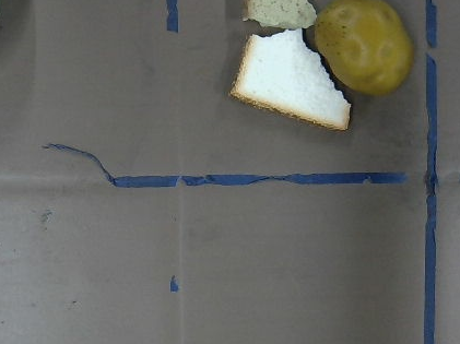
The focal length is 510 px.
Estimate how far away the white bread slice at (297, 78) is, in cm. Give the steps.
Actual size: about 6.0 cm
Edges: (287, 114), (307, 48)
Apparent size = sqrt((307 - 287)^2 + (114 - 48)^2) = 69 px
Depth = focal length * actual size / apparent size = 510 * 6.0 / 69 = 44.3 cm
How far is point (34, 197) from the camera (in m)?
0.46
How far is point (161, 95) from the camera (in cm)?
46.0
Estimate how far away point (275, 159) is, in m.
0.47
